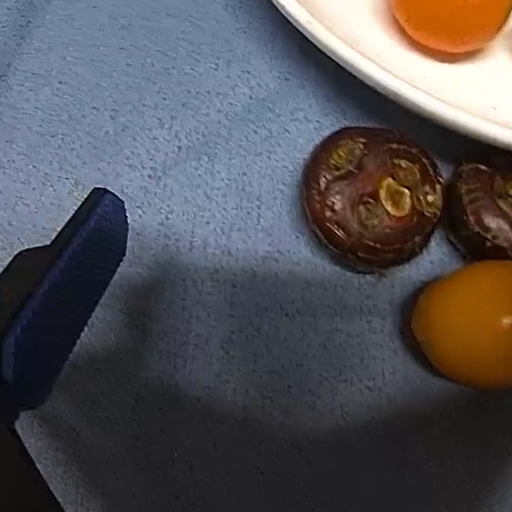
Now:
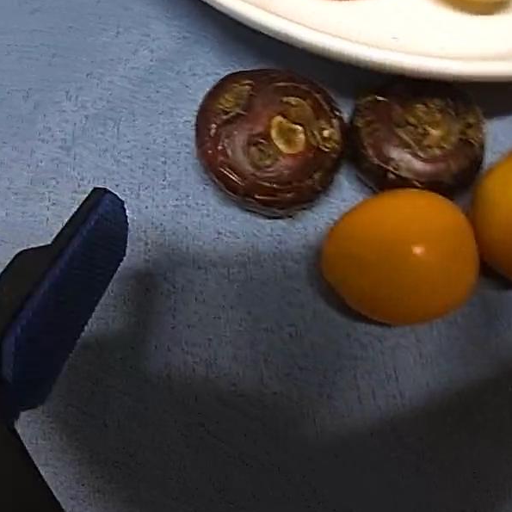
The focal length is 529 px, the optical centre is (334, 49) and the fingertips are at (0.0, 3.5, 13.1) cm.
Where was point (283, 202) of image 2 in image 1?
[383, 262]
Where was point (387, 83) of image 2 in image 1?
[485, 153]
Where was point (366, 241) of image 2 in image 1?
[456, 304]
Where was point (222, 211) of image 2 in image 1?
[314, 261]
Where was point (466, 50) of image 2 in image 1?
out of view
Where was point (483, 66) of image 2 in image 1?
out of view
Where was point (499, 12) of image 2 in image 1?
out of view
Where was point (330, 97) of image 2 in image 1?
[433, 162]
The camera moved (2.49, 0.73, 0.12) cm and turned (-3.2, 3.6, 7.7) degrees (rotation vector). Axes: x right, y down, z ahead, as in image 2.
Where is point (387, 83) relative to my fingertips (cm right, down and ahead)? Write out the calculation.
Match in image 1: (485, 153)
Lens distortion: too large to triangulate
Estimated depth ≈ 15.9 cm
Right of the camera = (x - centre x) · depth / focal length = (387 - 334) · 15.9 / 529 = 1.6 cm
Down from the camera = (y - centre y) · depth / focal length = (83 - 49) · 15.9 / 529 = 1.0 cm
Offset = (right, down, depth) - fingertips = (1.6, 1.0, 15.9) - (0.0, 3.5, 13.1) = (1.6, -2.5, 2.8) cm
Would closing now pinch that exact spot? no
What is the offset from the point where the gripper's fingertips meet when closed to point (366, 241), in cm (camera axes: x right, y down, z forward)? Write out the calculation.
Match in image 1: (456, 304)
Lens distortion: too large to triangulate
Estimated depth ≈ 11.7 cm
Right of the camera ≈ 0.7 cm
Down from the camera ≈ 4.5 cm
Offset = (right, down, depth) - fingertips = (0.7, 4.5, 11.7) - (0.0, 3.5, 13.1) = (0.7, 1.0, -1.4) cm
Would closing now pinch that exact spot? yes
